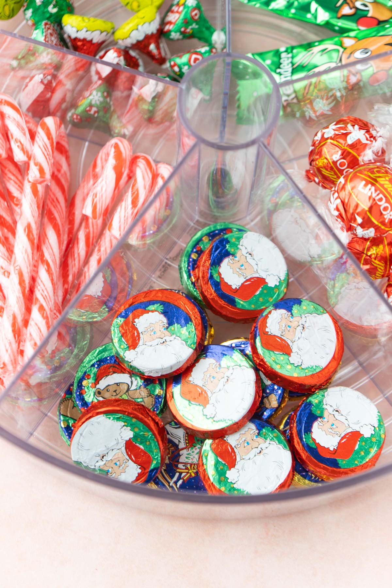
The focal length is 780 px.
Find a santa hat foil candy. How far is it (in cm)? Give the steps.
Location: (120, 441)
Opposite edges: (74, 428), (166, 454)
Apparent span = sqrt((166 - 74)^2 + (454 - 428)^2) = 96 px
True span: about 3.6 cm
Distance from the camera = focal length * true span / apparent span = 780 * 3.6 / 96 = 29.2 cm
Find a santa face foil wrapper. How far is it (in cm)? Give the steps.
Location: (336, 433)
Opposite edges: (291, 439), (383, 426)
Apparent span = sqrt((383 - 291)^2 + (439 - 426)^2) = 93 px
True span: about 3.7 cm
Distance from the camera = focal length * true span / apparent span = 780 * 3.7 / 93 = 31.0 cm
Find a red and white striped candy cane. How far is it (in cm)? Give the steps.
Location: (50, 247)
Opposite edges: (27, 358), (58, 120)
Apparent span = sqrt((58 - 27)^2 + (358 - 120)^2) = 240 px
True span: about 10.0 cm
Distance from the camera = focal length * true span / apparent span = 780 * 10.0 / 240 = 32.5 cm
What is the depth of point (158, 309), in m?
0.317
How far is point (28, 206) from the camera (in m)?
0.323
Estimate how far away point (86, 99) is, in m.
0.356
